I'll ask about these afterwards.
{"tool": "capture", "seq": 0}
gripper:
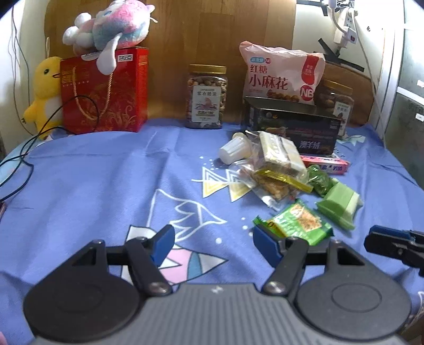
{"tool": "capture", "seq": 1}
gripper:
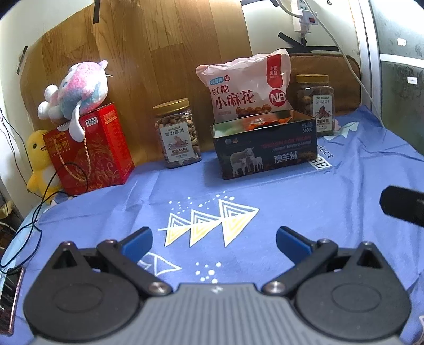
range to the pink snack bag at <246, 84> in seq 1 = 43 cm.
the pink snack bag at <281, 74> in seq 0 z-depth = 42 cm.
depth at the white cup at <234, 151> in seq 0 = 31 cm.
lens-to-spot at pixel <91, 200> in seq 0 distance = 22 cm.
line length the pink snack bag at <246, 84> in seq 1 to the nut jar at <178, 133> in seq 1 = 20 cm.
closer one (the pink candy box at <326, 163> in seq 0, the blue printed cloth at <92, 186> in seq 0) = The blue printed cloth.
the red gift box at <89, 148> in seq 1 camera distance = 40 cm.
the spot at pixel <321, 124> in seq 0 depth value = 35 cm.
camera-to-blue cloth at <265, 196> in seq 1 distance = 30 cm.
